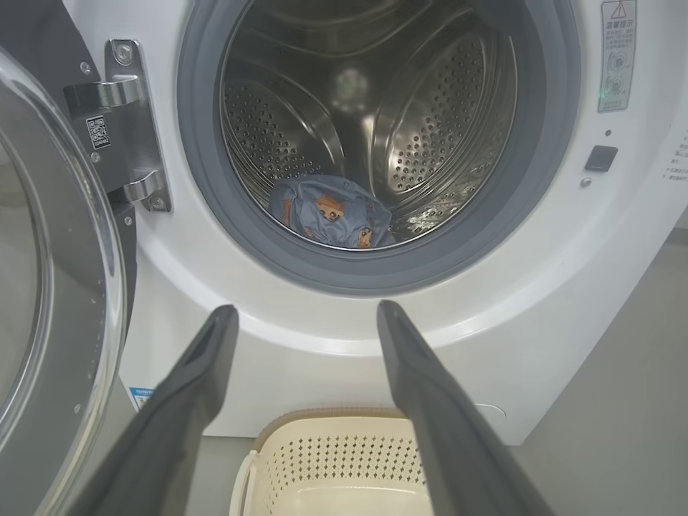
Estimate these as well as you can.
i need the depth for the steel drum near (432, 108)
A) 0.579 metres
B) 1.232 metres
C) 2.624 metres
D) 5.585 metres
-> A
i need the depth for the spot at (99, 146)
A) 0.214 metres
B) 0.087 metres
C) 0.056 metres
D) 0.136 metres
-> A
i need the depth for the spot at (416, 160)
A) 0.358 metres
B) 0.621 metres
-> B
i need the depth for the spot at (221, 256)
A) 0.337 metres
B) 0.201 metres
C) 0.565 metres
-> A
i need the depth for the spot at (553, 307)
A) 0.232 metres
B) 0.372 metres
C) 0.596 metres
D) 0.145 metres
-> B
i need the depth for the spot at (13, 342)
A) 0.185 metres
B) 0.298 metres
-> A
